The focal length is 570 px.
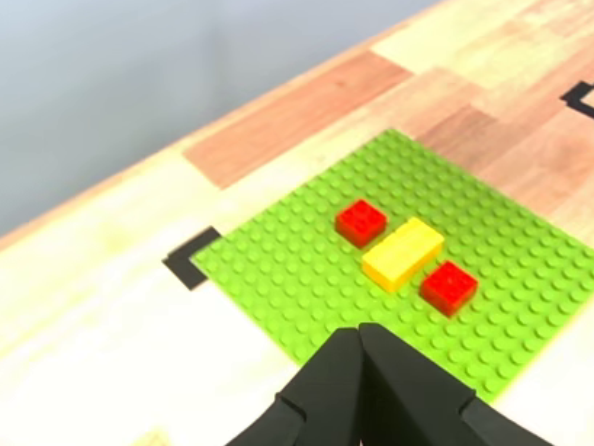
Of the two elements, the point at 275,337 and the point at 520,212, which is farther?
the point at 520,212

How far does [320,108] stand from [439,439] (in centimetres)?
59.2

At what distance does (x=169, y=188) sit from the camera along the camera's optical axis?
0.557 metres

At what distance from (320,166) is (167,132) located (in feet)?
2.566

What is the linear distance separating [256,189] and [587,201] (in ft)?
1.012

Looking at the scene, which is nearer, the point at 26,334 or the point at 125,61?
the point at 26,334

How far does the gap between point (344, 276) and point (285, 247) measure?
0.198 feet

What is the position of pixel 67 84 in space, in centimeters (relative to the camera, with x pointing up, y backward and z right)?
(25.2, -105.6, -41.9)

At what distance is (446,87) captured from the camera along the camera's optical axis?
652 mm

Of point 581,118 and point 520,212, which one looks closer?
point 520,212

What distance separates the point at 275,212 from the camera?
52.5 cm

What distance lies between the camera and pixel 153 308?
1.512ft

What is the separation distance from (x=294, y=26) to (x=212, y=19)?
23.8cm

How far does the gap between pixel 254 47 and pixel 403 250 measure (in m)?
0.962

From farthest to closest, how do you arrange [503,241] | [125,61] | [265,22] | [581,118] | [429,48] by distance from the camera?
[265,22], [125,61], [429,48], [581,118], [503,241]

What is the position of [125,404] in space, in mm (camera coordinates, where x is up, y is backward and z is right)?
(-130, -405, -123)

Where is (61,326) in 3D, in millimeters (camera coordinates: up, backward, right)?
(-82, -453, -187)

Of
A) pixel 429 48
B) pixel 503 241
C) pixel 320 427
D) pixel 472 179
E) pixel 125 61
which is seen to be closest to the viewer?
pixel 320 427

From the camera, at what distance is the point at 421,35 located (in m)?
0.730

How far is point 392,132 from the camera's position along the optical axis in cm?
59.8

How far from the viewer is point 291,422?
0.065 m

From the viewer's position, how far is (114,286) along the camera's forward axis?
47.8 cm

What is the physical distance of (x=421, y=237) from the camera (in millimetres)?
477
